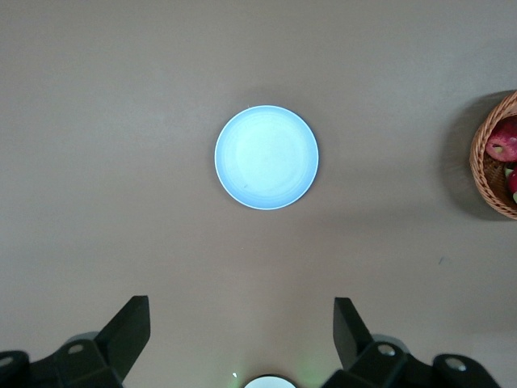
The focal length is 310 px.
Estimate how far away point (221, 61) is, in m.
0.59
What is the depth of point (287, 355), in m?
0.70
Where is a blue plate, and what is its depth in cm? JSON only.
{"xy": [266, 157], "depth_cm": 61.5}
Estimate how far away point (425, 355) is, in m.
0.68
